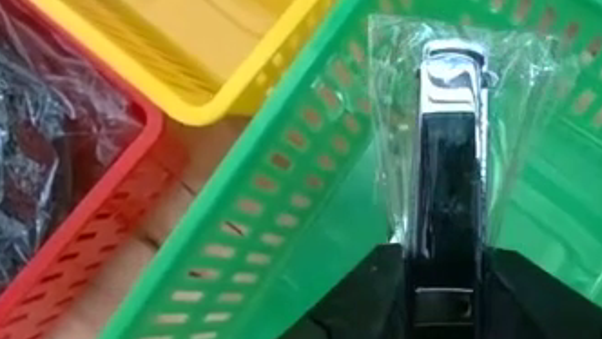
Where along the depth axis is the bagged silvery tube near <446, 182>, counting from the camera?
1) 0.170 m 2) 0.301 m 3) 0.097 m
3
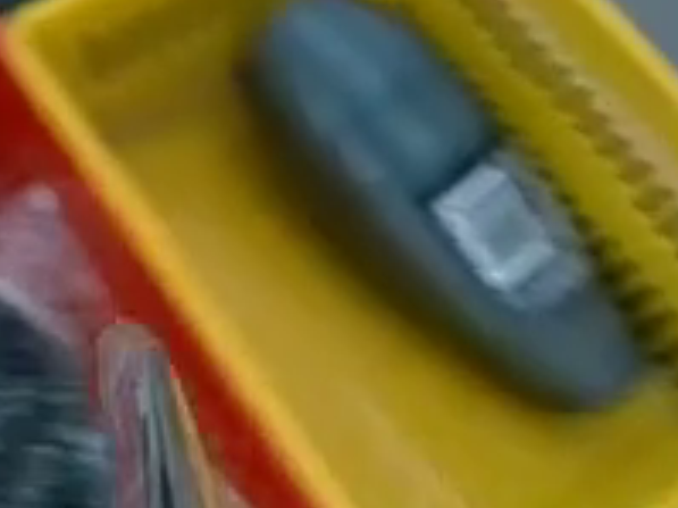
Where along the depth axis is the spot at pixel <512, 434>, counting from the camera?
1) 0.132 m 2) 0.267 m
2
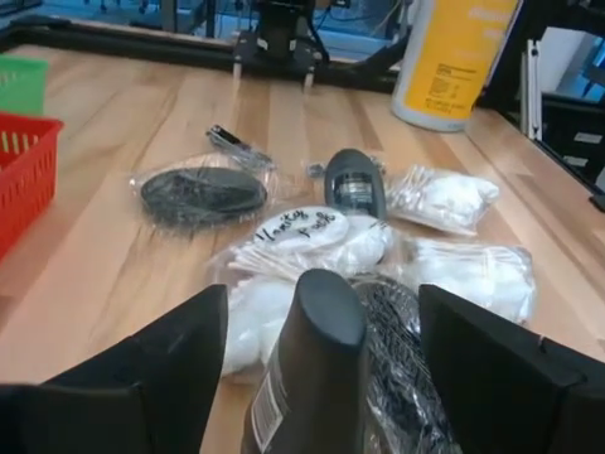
Where along the depth axis is the spot at pixel <212, 221>, counting from the camera?
1) 0.166 m 2) 0.296 m
2
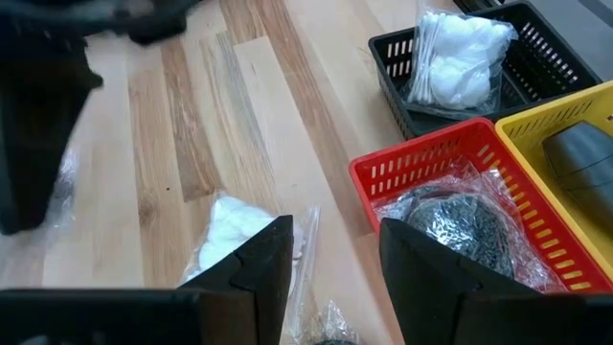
Where along the depth axis is the red bin near <450, 207>, counting from the camera?
1) 0.336 m 2) 0.228 m 3) 0.155 m 4) 0.495 m
2
